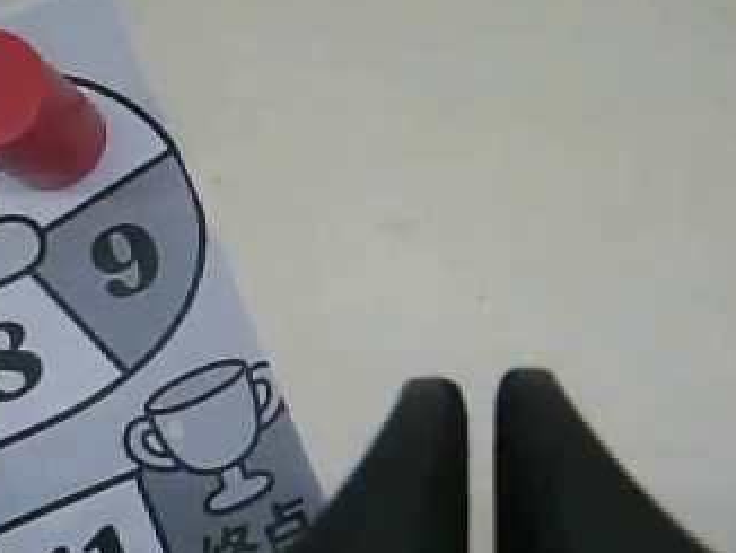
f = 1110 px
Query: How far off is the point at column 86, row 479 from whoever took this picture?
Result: Around 13.5in.
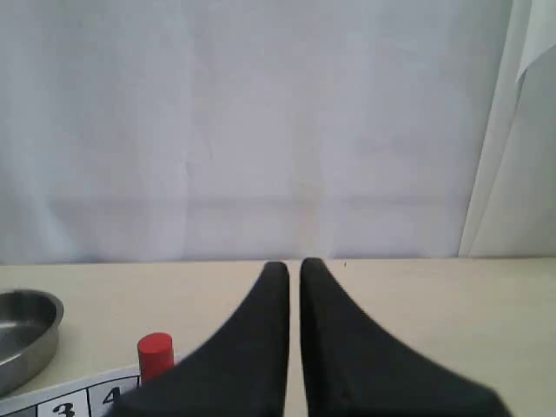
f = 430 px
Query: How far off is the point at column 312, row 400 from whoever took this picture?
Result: Around 3.8in.
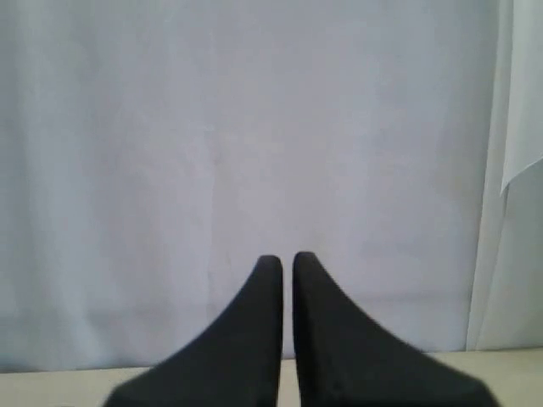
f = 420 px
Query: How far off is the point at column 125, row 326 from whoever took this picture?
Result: Around 30.2in.
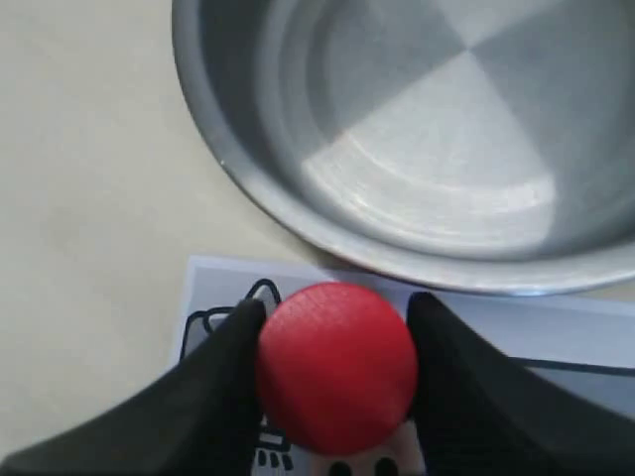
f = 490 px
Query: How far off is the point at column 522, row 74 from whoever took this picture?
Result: Around 6.6in.
